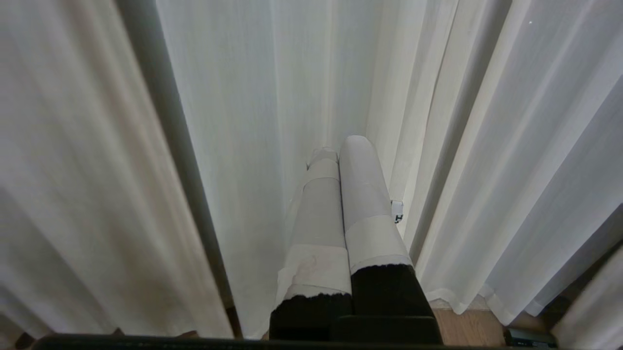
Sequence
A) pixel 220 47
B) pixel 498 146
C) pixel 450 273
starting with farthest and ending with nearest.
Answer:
pixel 450 273 > pixel 498 146 > pixel 220 47

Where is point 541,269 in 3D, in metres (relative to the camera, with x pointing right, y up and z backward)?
(0.694, -0.282, -0.944)

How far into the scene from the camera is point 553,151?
27.21 inches

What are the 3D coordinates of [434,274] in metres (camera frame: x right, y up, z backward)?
(0.380, -0.309, -0.984)

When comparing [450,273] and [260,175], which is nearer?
[260,175]

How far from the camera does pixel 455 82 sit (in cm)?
54.9

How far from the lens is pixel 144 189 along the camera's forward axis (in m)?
0.696

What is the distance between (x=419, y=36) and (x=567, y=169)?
0.591 m

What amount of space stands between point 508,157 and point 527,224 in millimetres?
302

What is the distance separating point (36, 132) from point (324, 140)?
0.577 meters

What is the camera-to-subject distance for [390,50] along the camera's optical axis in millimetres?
484

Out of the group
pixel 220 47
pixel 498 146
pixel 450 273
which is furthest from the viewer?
pixel 450 273

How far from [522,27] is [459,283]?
2.664 feet

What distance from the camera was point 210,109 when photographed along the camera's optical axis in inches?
22.41

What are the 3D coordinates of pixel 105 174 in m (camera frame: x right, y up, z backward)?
(-0.448, 0.004, -0.672)

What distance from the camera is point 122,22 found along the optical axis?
0.508 meters

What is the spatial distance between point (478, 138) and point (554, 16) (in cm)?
23.7

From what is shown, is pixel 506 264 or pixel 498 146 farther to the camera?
pixel 506 264

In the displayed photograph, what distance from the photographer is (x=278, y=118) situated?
0.611 metres

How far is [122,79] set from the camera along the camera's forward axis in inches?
22.26

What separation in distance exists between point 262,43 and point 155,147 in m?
0.332

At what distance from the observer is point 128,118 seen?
1.999 ft

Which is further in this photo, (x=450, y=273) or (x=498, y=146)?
(x=450, y=273)
